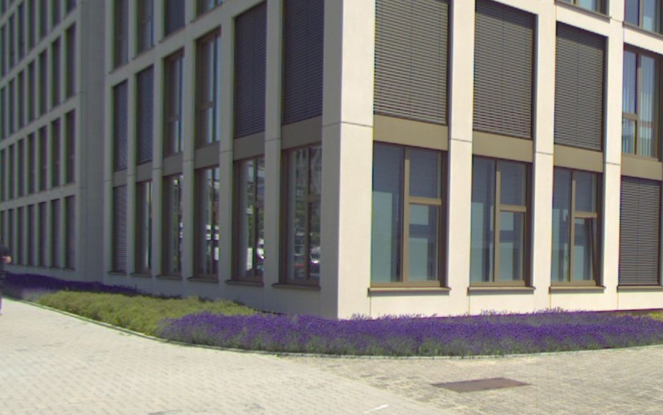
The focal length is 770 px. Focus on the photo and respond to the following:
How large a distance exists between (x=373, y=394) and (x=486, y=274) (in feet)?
36.3

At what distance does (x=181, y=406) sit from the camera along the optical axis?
8.54 metres

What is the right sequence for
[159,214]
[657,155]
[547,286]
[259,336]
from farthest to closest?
[159,214] > [657,155] > [547,286] > [259,336]

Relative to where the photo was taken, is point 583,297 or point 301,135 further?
point 583,297

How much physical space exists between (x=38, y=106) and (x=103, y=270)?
1419 cm

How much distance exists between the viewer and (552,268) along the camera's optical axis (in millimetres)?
18593

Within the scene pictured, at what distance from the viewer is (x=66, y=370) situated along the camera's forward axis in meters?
10.7

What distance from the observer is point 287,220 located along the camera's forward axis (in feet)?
59.6

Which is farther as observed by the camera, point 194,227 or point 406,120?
point 194,227

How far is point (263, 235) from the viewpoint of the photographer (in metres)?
18.4

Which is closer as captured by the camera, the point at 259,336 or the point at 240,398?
the point at 240,398

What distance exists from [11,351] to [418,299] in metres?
7.78

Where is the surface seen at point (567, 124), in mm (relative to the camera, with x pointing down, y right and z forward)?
(-2083, 6060, 19320)

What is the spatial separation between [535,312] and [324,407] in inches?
398

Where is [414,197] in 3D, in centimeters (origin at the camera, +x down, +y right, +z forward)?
(-22, 184, 1682)

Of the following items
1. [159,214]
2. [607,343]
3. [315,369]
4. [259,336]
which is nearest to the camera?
[315,369]

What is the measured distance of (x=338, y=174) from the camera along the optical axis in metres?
15.7

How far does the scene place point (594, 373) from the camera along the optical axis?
10696 millimetres

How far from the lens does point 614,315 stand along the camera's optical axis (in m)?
17.0

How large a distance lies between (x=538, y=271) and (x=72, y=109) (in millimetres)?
22803

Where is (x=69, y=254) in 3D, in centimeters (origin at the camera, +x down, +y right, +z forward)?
(205, -1100, 3517)

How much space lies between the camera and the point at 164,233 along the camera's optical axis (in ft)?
82.4

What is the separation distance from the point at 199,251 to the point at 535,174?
391 inches
